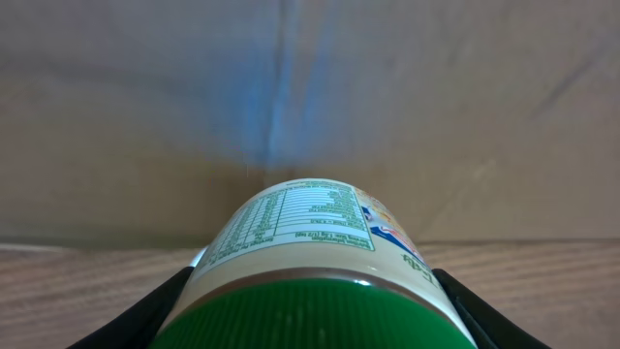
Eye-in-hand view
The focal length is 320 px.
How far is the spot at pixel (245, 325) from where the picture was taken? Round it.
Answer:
approximately 2 inches
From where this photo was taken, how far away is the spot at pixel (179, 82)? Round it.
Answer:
approximately 6 inches
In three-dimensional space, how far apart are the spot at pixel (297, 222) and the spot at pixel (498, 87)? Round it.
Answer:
approximately 5 inches
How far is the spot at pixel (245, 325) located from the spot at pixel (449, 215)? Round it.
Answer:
approximately 10 inches
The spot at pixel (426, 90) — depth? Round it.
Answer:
approximately 6 inches
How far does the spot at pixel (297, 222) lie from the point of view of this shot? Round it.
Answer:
approximately 3 inches
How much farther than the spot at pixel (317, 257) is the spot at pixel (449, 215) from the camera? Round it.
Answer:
approximately 8 inches
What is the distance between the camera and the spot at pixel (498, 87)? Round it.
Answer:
approximately 6 inches
